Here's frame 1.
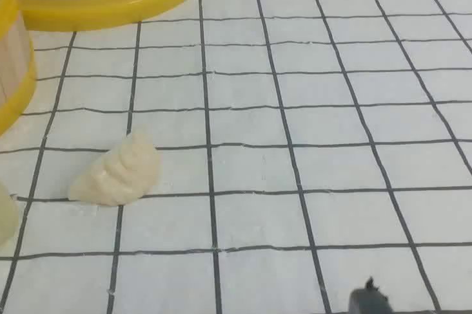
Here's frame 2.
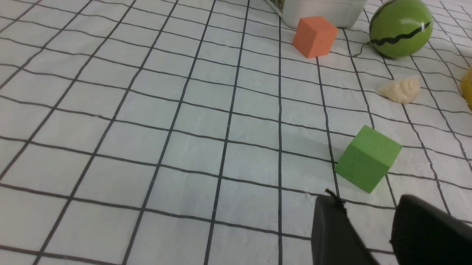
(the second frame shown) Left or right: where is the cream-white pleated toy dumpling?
Right.
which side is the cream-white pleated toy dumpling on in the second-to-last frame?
Left.
